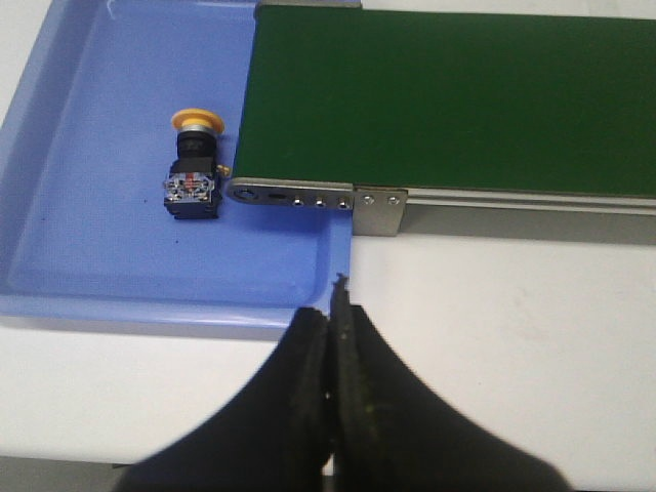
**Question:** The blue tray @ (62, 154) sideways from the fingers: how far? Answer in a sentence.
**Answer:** Seen from the wrist camera, the blue tray @ (62, 154) is offset from the fingertips by 20.3 cm left.

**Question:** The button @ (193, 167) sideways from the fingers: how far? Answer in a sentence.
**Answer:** Seen from the wrist camera, the button @ (193, 167) is offset from the fingertips by 9.3 cm left.

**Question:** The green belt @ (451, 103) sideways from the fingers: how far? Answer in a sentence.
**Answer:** Seen from the wrist camera, the green belt @ (451, 103) is offset from the fingertips by 8.4 cm right.

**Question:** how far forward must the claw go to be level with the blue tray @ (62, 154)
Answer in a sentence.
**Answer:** The approach depth from the fingertips to the blue tray @ (62, 154) is about 29.7 cm.

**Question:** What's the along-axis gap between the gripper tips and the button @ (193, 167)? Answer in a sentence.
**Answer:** In the gripper's forward direction, the gap from the tips to the button @ (193, 167) measures 25.6 cm.

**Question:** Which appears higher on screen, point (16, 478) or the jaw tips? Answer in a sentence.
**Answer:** In the picture, the jaw tips appear higher than point (16, 478).

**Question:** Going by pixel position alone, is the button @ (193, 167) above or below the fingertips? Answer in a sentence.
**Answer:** In the photo, the button @ (193, 167) is above the fingertips.

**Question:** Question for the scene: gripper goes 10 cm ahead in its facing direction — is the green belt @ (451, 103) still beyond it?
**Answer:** Yes.

